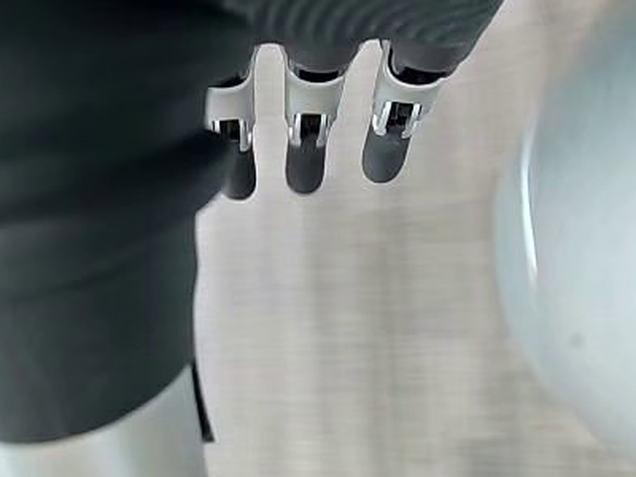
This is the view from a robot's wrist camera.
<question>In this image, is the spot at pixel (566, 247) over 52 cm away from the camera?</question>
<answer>nope</answer>
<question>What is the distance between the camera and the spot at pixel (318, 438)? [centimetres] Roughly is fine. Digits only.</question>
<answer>54</answer>
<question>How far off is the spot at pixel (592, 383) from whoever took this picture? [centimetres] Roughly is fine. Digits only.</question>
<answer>22</answer>
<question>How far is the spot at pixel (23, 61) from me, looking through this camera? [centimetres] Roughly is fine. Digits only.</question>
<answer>4</answer>
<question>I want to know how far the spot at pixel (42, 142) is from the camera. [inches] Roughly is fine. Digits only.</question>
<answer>2</answer>
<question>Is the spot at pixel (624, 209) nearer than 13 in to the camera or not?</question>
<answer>yep</answer>
